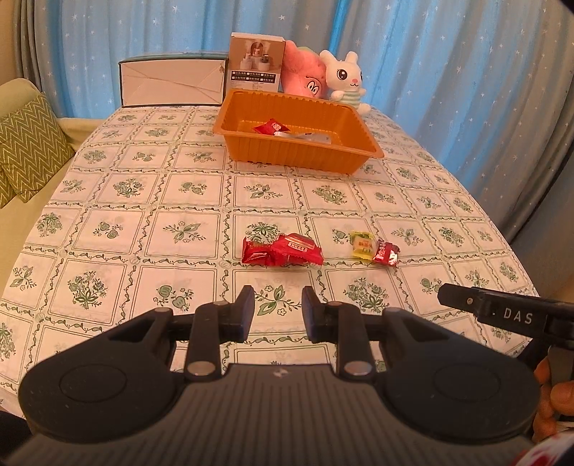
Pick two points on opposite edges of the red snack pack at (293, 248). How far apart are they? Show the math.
Real size ≈ 4.9 cm
Edge pixels: (271, 248), (320, 249)
Size in the image = √((320 − 271)² + (249 − 248)²) = 49 px
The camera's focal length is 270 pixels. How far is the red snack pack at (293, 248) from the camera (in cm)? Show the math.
Distance from the camera = focal length × real size ÷ size in the image = 270 × 4.9 ÷ 49 = 27.0 cm
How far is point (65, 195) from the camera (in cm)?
30.9
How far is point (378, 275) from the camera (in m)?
0.30
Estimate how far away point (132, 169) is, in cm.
38.0
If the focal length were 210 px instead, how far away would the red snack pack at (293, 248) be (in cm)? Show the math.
Distance from the camera = focal length × real size ÷ size in the image = 210 × 4.9 ÷ 49 = 21.0 cm
